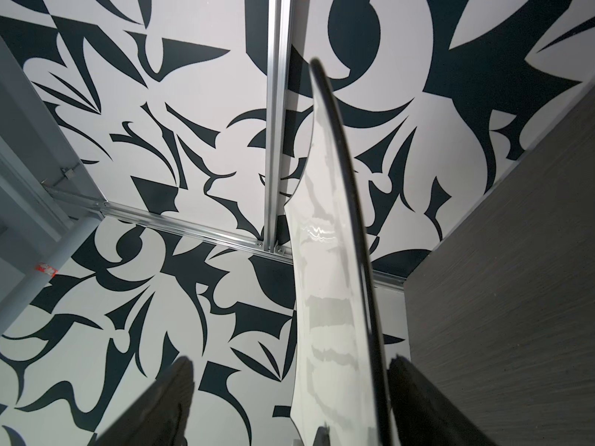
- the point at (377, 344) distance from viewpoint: 7.3 centimetres
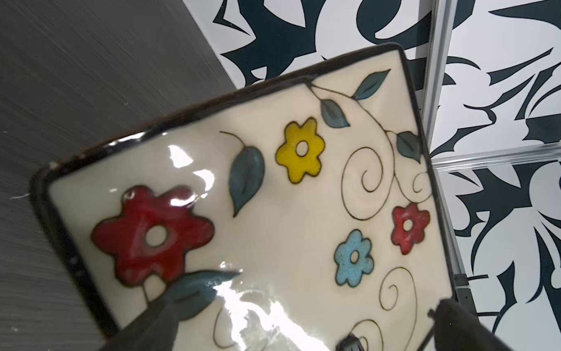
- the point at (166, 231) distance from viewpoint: 12.1 centimetres
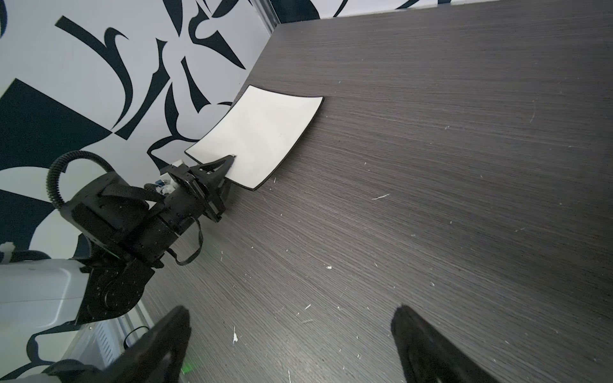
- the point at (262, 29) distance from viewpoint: 62.1 centimetres
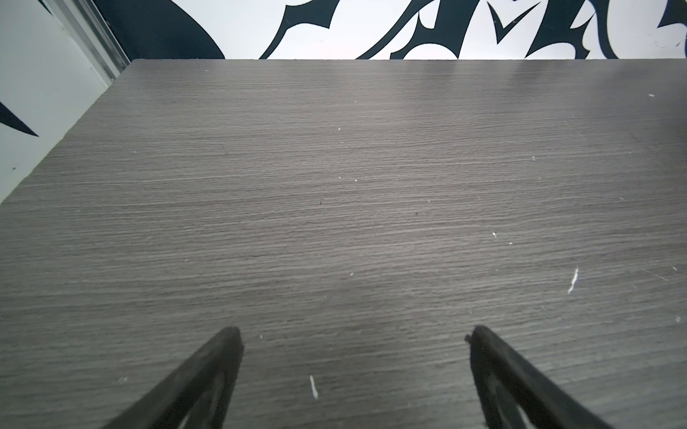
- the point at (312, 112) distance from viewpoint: 28.1 centimetres
